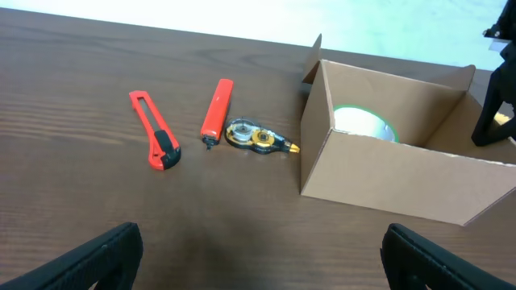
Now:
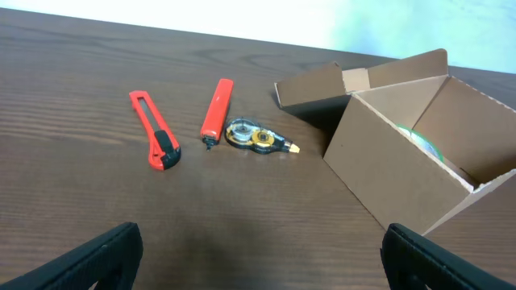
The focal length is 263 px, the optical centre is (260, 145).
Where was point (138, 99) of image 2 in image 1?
[138, 99]
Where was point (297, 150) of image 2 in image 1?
[297, 150]
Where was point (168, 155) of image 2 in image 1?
[168, 155]
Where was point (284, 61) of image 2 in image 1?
[284, 61]
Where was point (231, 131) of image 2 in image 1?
[231, 131]
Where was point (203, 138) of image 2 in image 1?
[203, 138]
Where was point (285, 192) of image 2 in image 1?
[285, 192]
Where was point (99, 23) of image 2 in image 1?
[100, 23]
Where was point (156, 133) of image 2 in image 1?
[156, 133]
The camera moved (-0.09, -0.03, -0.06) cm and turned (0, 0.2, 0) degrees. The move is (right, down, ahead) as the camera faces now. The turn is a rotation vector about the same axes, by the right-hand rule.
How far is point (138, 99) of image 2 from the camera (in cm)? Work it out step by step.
In image 1: (138, 99)
Lens distortion: small
Corrected for the turn = (138, 99) rotated by (0, -0.2, 0) degrees = (137, 99)
Shift in x = 137 − 138 = -1 px, too small to triangulate
Estimated depth ≈ 35.0 cm
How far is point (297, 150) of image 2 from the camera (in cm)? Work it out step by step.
In image 1: (297, 150)
Lens distortion: small
Corrected for the turn = (297, 150) rotated by (0, -0.2, 0) degrees = (296, 150)
Shift in x = 296 − 297 = -1 px, too small to triangulate
Estimated depth ≈ 33.7 cm
